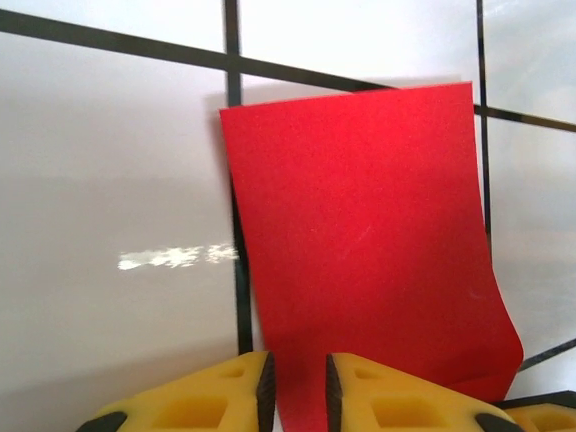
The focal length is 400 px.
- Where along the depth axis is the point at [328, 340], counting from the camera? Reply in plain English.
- Maybe 10 cm.
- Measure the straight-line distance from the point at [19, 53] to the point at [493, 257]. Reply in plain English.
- ~15 cm
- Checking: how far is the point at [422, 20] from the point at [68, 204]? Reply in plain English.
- It comes to 12 cm.
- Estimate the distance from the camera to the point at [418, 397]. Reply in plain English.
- 7 cm.
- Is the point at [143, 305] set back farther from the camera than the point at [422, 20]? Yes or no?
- no
